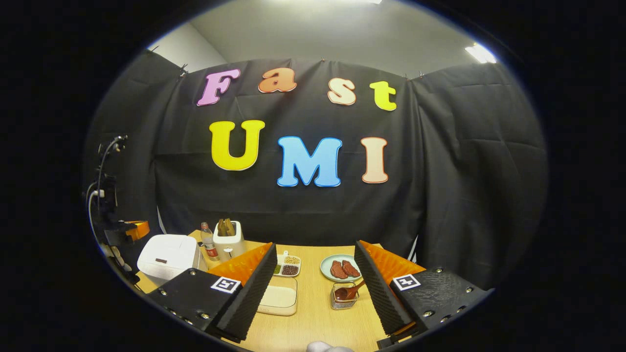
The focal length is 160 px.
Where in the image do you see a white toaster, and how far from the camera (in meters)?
(230,240), 0.505 meters

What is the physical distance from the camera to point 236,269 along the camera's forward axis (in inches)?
3.37

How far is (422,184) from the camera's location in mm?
865

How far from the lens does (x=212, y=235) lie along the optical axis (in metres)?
0.521

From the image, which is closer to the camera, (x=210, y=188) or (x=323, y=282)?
(x=323, y=282)

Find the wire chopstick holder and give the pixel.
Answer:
[343, 297]

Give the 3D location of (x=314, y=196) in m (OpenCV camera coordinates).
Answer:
(-0.002, 0.111, 0.870)

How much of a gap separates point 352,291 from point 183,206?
40.63 inches

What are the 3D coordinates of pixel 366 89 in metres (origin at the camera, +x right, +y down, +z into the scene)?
(0.362, -0.716, 0.903)

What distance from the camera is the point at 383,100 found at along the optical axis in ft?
3.017

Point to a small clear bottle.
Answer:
(208, 241)

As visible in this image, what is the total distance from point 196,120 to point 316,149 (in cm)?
80.2

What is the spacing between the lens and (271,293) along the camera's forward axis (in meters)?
0.401

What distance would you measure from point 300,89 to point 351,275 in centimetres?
114.4

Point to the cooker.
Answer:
[168, 256]

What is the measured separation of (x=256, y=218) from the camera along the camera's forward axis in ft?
2.742

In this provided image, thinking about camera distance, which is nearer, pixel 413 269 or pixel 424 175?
pixel 413 269

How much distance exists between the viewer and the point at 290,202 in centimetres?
85.6

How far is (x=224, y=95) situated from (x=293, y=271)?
1173mm

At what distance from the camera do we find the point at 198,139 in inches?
29.47

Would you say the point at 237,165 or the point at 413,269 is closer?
the point at 413,269
